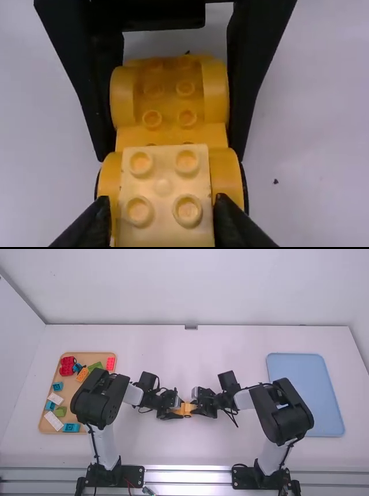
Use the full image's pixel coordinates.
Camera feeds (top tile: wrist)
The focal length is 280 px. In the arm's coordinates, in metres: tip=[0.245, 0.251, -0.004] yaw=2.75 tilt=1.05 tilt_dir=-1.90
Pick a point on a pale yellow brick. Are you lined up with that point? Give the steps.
Pale yellow brick: pixel (164, 225)
Spot straight below the gripper: (163, 210)
Gap right in the picture: about 0.001 m
Gap up in the picture: about -0.005 m
Picture right, in the arm's axes = (cos(yaw), sin(yaw)) = (cos(2.75), sin(2.75)) = (-0.924, 0.382)
Picture up, in the arm's axes = (-sin(yaw), cos(yaw)) = (-0.382, -0.924)
Move = gap right * picture right + gap up * picture up = 0.001 * (-0.924, 0.382) + (-0.005) * (-0.382, -0.924) = (0.001, 0.005) m
Goal = tip + move = (0.245, 0.251) + (0.001, 0.005) = (0.246, 0.256) m
Distance to move = sqrt(0.001^2 + 0.005^2) = 0.005 m
Lined up (within 0.02 m)? 0.005 < 0.02, so yes
